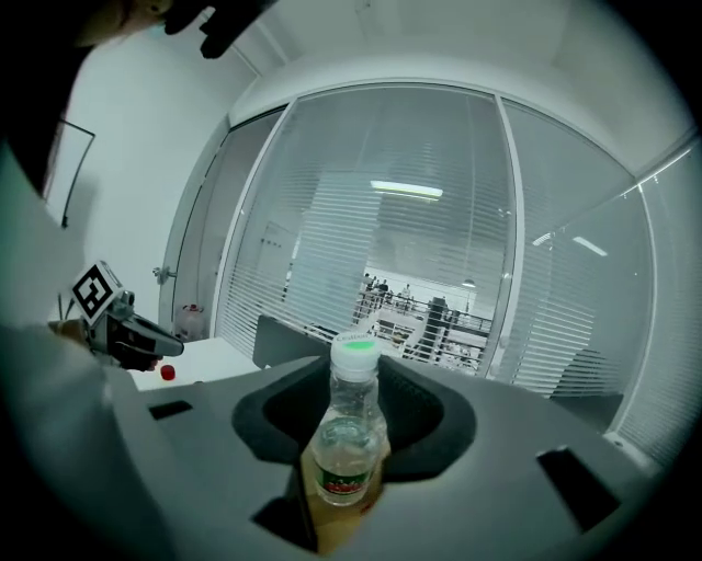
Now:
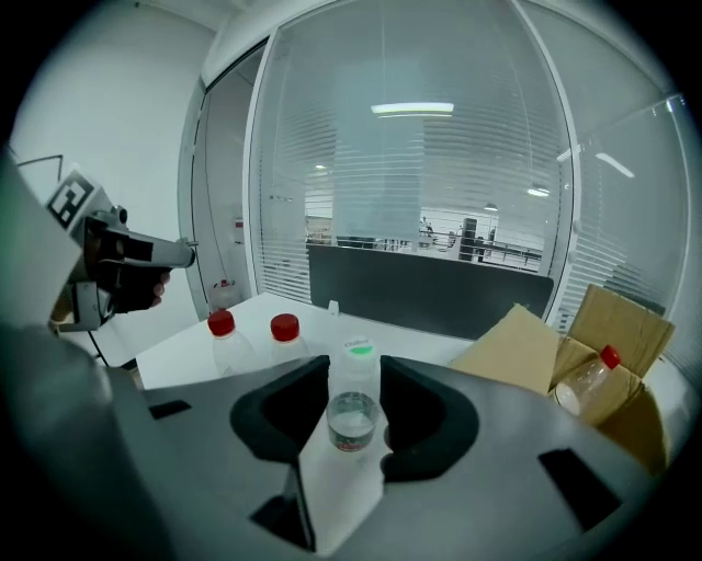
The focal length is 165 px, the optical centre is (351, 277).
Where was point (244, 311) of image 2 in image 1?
[195, 351]
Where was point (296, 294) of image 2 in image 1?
[244, 348]
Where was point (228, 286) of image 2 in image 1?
[196, 312]
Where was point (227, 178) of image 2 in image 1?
[226, 213]
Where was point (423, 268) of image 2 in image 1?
hidden
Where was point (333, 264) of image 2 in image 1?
[274, 336]
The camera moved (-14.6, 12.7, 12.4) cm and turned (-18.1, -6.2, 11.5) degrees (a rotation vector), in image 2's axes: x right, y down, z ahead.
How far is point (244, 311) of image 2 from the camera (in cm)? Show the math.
In image 1: (195, 351)
Lens distortion: too large to triangulate
Depth by eye: about 59.8 cm
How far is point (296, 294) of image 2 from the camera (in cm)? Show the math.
In image 1: (244, 348)
Lens distortion: too large to triangulate
Depth by eye: about 73.7 cm
